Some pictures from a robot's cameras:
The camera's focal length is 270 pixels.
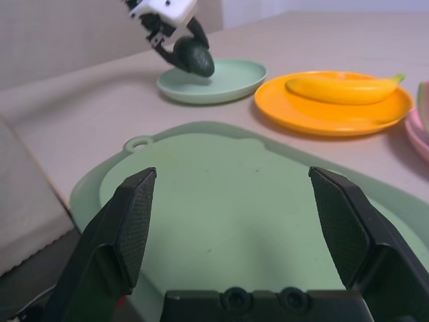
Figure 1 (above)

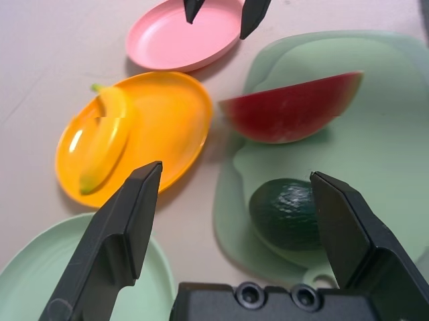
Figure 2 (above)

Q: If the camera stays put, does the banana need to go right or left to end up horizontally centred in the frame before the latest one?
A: Left
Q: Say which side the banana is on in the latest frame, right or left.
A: Left
